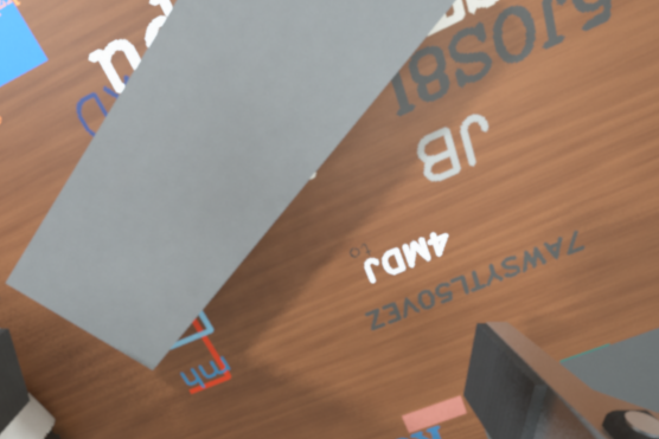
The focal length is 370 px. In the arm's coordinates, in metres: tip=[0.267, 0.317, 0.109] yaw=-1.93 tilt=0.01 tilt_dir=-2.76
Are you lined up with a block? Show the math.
Block: at (222, 136)
Where the gripper would land: (254, 300)
Gap right in the image ≈ -0.004 m
Gap up in the image ≈ 0.053 m
Image right, in the arm's axes = (cos(yaw), sin(yaw)) = (cos(-1.93), sin(-1.93)) = (-0.352, -0.936)
Image up, in the arm's axes = (-sin(yaw), cos(yaw)) = (0.936, -0.352)
Move = gap right × image right + gap up × image up = -0.004 × (-0.352, -0.936) + 0.053 × (0.936, -0.352) = (0.051, -0.015) m
Target = tip + move = (0.267, 0.317) + (0.051, -0.015) = (0.318, 0.302) m
Length of the move = √(0.051² + (-0.015)²) = 0.053 m
Lined up (within 0.02 m)? 0.053 ≥ 0.02, so no
